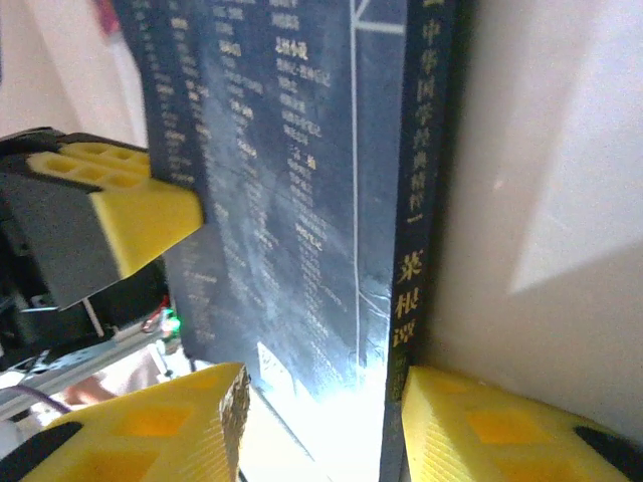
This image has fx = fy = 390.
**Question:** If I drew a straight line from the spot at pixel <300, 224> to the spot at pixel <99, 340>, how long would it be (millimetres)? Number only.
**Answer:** 360

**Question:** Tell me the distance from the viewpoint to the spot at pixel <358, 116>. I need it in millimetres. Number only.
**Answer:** 66

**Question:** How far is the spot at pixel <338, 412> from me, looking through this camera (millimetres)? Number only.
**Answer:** 122

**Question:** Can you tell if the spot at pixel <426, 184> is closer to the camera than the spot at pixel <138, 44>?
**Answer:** Yes.

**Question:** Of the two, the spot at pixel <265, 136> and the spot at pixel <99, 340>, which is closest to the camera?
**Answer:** spot at pixel <265, 136>

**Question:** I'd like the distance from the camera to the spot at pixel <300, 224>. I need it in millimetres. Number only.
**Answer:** 96

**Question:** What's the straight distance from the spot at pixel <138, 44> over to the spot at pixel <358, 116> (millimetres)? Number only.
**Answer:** 106

